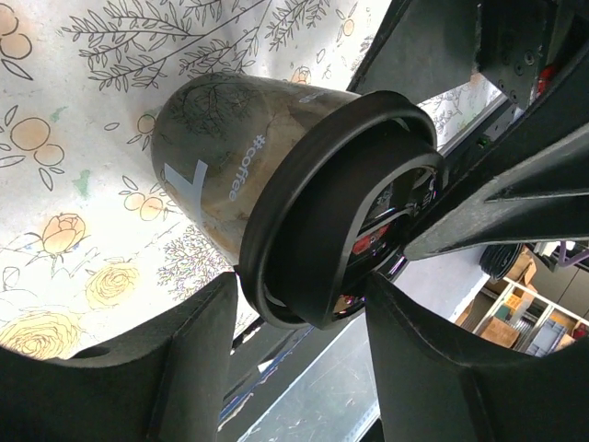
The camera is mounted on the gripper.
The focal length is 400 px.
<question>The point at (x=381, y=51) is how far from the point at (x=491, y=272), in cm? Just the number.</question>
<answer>69.0</answer>
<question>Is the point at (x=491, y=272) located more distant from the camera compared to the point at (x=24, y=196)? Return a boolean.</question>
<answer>True</answer>
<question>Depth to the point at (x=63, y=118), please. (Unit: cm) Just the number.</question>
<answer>14.9</answer>
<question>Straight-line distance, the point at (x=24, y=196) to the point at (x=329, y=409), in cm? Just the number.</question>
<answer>47.7</answer>
